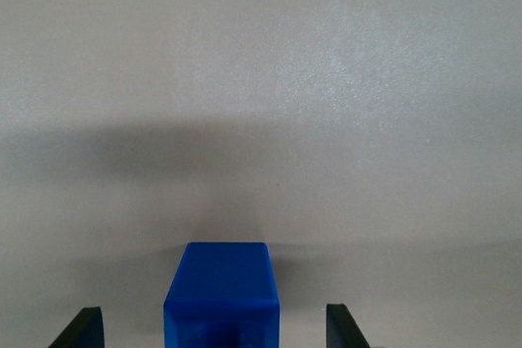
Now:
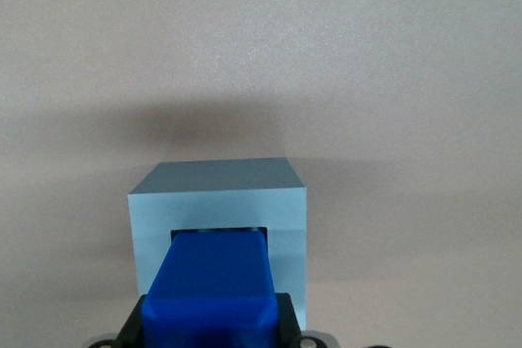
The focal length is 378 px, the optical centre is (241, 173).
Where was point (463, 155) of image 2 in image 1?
out of view
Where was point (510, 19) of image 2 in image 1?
out of view
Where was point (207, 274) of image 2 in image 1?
moved
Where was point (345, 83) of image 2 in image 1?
out of view
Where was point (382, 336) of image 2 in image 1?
out of view
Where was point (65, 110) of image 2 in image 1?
[501, 163]
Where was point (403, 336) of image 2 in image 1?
out of view
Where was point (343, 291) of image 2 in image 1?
out of view
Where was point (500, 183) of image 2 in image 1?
out of view
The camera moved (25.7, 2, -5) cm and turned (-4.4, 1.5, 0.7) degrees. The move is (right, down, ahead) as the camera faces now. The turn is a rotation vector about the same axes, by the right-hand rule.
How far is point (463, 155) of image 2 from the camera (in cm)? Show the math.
Same point in image 1: out of view, so can't triangulate
Estimated depth ~ 26.7 cm
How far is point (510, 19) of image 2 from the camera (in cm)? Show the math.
Same point in image 1: out of view, so can't triangulate
Estimated depth ~ 24.5 cm
